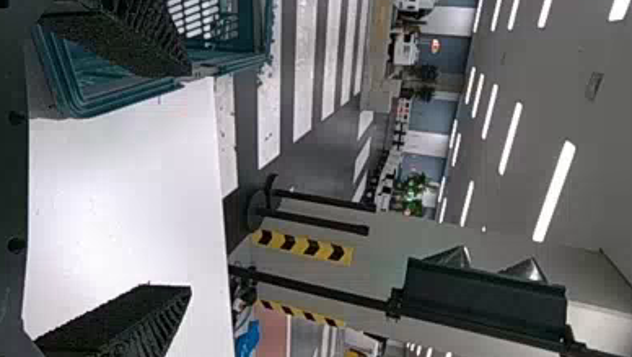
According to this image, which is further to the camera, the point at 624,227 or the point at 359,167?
the point at 359,167

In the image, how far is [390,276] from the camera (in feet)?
8.400

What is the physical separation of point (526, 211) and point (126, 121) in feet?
16.715

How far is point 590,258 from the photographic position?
2629mm

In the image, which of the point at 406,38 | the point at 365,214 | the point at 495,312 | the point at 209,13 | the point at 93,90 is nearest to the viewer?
the point at 93,90

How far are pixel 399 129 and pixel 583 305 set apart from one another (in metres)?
12.596

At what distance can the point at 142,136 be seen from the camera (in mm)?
484

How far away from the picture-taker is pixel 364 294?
2634 millimetres

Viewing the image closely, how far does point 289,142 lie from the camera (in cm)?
323.6

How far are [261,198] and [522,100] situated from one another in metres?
4.930

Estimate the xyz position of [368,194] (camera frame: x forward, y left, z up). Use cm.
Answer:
(945.4, -142.4, -43.6)

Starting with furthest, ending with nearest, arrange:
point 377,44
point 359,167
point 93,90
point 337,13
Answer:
point 359,167 → point 377,44 → point 337,13 → point 93,90

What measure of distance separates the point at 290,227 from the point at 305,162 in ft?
3.690

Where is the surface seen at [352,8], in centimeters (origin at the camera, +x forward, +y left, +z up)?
(468.1, -48.9, 225.5)

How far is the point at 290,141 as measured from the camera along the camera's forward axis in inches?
129.43

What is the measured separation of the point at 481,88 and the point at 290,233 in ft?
27.898

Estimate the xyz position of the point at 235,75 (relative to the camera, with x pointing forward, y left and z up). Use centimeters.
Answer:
(214.9, 48.6, 62.2)

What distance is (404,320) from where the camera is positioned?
8.550 feet

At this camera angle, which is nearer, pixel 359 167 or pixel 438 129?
pixel 359 167

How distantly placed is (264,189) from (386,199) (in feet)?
24.694

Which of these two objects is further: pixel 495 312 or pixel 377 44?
pixel 377 44

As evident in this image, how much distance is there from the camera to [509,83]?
6.660m

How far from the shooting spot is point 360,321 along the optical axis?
8.913ft
